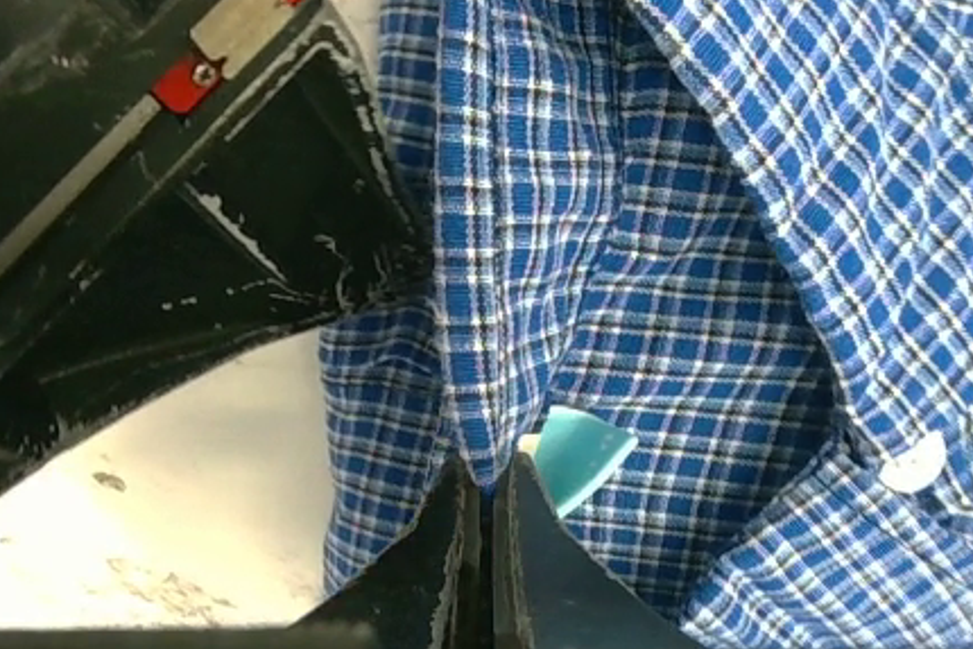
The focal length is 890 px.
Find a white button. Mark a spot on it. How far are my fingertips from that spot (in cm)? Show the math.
Where the fingertips would meet: at (489, 474), depth ≈ 14.9 cm
White button: at (906, 473), depth ≈ 14.7 cm
Forward = object depth - fingertip depth = 14.7 - 14.9 = -0.2 cm
Right of the fingertips ≈ 7.0 cm
Down from the fingertips ≈ 0.0 cm
Straight-line distance = sqrt(forward^2 + right^2 + down^2) = sqrt((-0.2)^2 + 7.0^2 + 0.0^2) = 7.0 cm
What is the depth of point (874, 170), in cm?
13.5
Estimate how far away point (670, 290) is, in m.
0.155
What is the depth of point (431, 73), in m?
0.147
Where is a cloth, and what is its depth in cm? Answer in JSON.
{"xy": [799, 127], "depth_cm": 12.8}
